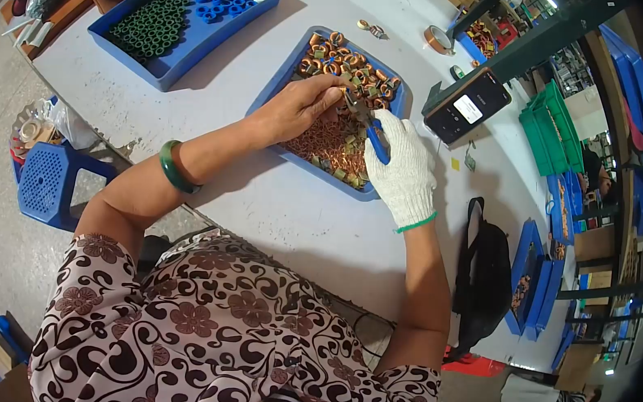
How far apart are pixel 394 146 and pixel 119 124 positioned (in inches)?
14.89

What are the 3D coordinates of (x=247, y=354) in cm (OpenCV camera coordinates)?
(-5.9, 13.0, 17.4)

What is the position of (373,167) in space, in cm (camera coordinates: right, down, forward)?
(6.6, -4.2, 30.9)

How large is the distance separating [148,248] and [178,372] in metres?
0.48

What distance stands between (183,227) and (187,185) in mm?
811

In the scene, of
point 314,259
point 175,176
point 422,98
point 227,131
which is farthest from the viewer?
point 422,98

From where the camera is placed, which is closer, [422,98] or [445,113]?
[445,113]

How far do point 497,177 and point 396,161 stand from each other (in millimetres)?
499

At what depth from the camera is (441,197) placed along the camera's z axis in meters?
0.47

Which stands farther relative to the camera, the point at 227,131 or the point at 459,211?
the point at 459,211

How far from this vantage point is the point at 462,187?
49.8cm

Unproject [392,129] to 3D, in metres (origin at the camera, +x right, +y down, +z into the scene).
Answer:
(0.090, -0.088, 0.295)

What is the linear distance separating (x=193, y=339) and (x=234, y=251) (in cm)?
23.5

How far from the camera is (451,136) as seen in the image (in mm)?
424

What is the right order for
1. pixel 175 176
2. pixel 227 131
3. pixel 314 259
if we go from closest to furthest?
pixel 175 176
pixel 227 131
pixel 314 259

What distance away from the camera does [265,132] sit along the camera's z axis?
25.9 centimetres

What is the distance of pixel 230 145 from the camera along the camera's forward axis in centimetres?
25.4

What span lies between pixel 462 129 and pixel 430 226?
22.6 cm

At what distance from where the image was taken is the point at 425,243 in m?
0.31

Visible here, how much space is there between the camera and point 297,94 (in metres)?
0.26

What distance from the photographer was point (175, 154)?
0.24 meters

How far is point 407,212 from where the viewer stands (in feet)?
0.98

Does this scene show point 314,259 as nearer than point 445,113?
Yes
